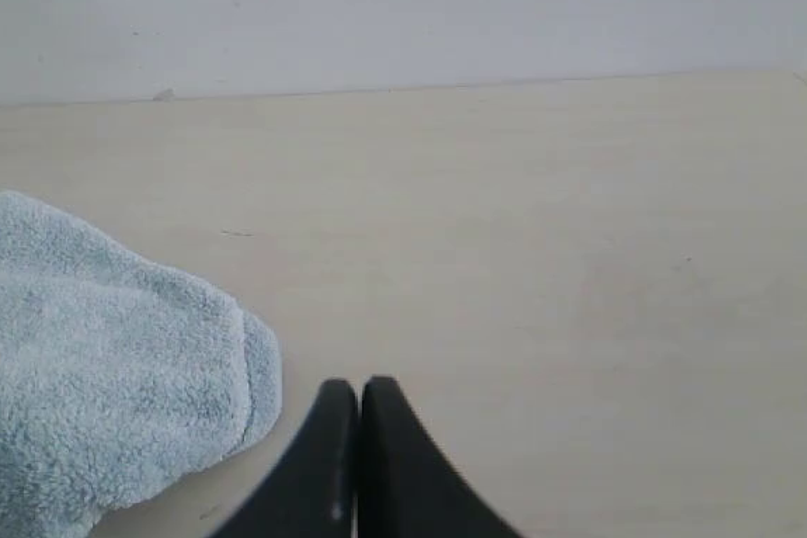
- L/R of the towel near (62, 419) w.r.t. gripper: left
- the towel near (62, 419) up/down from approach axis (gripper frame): 3.0 in down
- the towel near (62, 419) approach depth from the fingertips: 4.5 in
